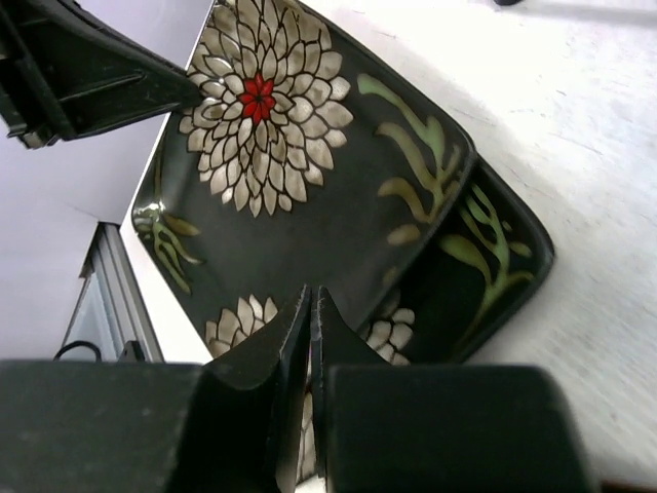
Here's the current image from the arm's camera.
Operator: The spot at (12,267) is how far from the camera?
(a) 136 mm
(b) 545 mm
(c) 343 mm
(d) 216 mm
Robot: (b) 545 mm
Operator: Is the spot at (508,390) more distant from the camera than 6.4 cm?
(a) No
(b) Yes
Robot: (a) No
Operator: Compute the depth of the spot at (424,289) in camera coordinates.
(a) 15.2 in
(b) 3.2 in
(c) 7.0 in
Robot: (c) 7.0 in
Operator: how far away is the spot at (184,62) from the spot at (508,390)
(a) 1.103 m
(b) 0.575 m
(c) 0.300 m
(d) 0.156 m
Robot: (b) 0.575 m
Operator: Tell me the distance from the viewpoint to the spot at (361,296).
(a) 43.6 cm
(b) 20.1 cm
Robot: (b) 20.1 cm
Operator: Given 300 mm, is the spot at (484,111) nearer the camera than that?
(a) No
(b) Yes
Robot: (b) Yes
